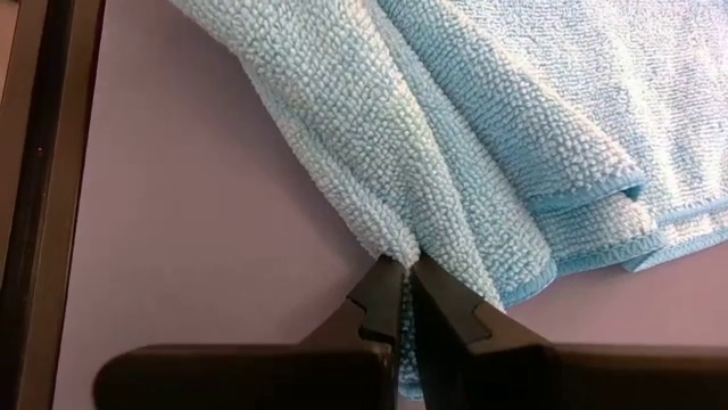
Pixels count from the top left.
[request] Which would the camera see as farther away: pixel (519, 259) or pixel (178, 353)?
[reply] pixel (519, 259)
[request] How far is pixel (577, 186) to pixel (519, 259)? Give it in cm.
[reply] 2.9cm
[request] Where along the depth axis is pixel (630, 206), counting from the camera? Give it in cm.
[reply] 12.0cm
[request] pixel (24, 142) further from lens than pixel (577, 186)
[reply] no
[request] distance camera pixel (102, 219)
Give it in cm.
[reply] 8.6cm
[request] Depth estimate for pixel (44, 90), please. Give it in cm.
[reply] 9.0cm
[request] What distance is there between pixel (102, 219) and pixel (630, 206)? Give it in cm.
[reply] 15.3cm
